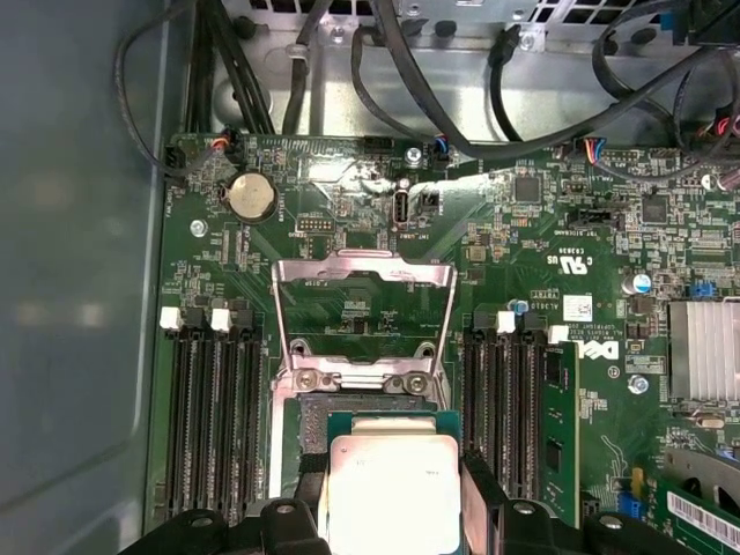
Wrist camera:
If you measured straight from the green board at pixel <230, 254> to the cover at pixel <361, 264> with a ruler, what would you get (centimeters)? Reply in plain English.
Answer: Straight-line distance, the green board at pixel <230, 254> to the cover at pixel <361, 264>: 7.9 centimeters.
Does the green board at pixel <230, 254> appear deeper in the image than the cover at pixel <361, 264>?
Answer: Yes.
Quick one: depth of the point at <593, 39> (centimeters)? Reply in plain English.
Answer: From the viewpoint of this photo, the point at <593, 39> is 22.7 centimeters away.
